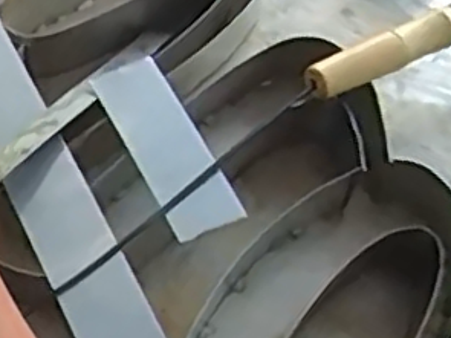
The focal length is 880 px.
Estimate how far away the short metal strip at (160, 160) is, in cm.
62.5
